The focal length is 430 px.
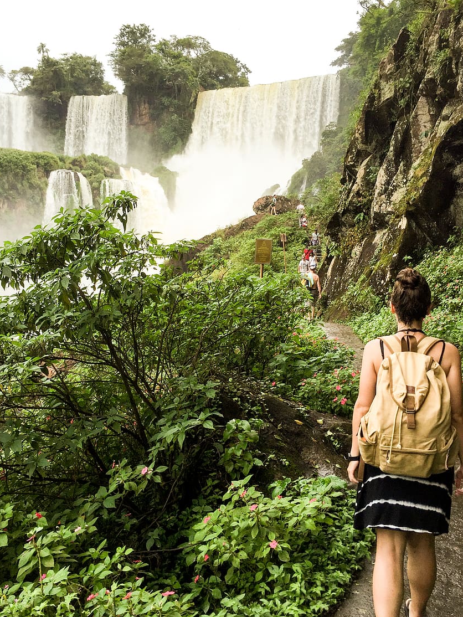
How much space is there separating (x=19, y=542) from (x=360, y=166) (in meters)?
13.1

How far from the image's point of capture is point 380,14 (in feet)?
61.5

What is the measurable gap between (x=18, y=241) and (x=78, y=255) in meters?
0.35

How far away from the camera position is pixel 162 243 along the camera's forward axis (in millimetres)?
2940

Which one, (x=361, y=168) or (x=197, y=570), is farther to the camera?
(x=361, y=168)

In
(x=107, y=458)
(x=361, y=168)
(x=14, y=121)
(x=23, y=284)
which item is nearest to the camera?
(x=23, y=284)

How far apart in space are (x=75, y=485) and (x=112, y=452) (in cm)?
48

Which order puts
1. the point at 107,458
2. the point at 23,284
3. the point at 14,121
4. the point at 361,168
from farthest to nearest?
the point at 14,121, the point at 361,168, the point at 107,458, the point at 23,284

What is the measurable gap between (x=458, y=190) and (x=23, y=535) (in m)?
9.77

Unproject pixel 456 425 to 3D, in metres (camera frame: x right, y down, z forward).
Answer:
(0.92, 0.48, 1.76)

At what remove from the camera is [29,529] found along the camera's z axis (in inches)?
99.4

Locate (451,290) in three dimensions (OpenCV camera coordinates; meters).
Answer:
(3.92, -0.32, 7.68)

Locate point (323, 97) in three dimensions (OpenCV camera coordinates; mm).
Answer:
(6609, -15142, 30957)

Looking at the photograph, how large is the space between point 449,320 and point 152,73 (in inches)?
1510

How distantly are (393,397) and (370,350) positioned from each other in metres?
0.28

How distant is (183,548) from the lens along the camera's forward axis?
2515 millimetres

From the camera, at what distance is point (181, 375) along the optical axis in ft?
10.7

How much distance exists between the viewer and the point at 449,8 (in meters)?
9.86

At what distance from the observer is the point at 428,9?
11.1m

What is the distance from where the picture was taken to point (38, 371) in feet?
8.00

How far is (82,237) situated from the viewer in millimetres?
2509

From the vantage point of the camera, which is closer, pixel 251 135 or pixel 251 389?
pixel 251 389

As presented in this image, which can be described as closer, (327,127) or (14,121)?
(327,127)
